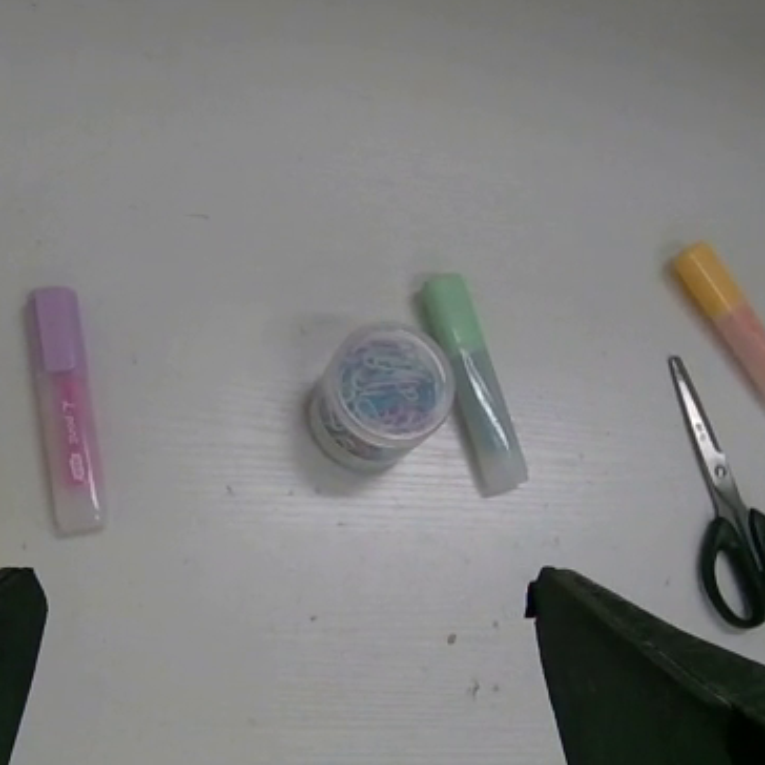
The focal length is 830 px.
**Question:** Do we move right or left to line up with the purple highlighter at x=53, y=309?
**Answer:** left

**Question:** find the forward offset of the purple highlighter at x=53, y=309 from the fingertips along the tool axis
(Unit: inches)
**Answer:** 9.1in

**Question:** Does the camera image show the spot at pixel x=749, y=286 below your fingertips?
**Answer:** no

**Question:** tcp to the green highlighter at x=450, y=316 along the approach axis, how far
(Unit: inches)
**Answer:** 10.3in

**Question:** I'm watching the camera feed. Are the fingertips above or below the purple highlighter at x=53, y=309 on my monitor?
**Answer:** below

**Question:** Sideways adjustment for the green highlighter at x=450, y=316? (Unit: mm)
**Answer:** right by 76mm

